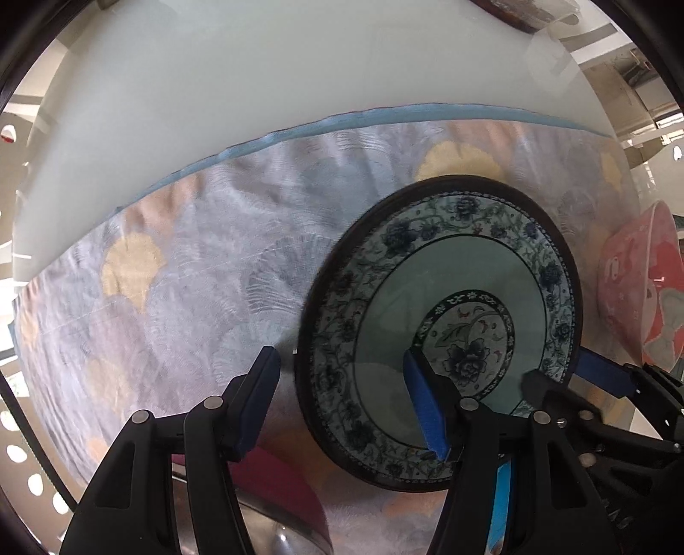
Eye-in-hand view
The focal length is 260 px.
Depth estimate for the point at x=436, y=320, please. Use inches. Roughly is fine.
It's roughly 5 inches from the lens.
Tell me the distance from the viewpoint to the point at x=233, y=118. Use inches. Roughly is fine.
Estimated at 4 inches.
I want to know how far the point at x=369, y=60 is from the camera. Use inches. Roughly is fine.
Maybe 4 inches.
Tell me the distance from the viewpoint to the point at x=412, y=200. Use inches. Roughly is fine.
Roughly 4 inches from the viewpoint.
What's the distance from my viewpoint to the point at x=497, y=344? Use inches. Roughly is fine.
About 5 inches from the camera.
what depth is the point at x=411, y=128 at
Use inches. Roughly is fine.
Close to 4 inches.
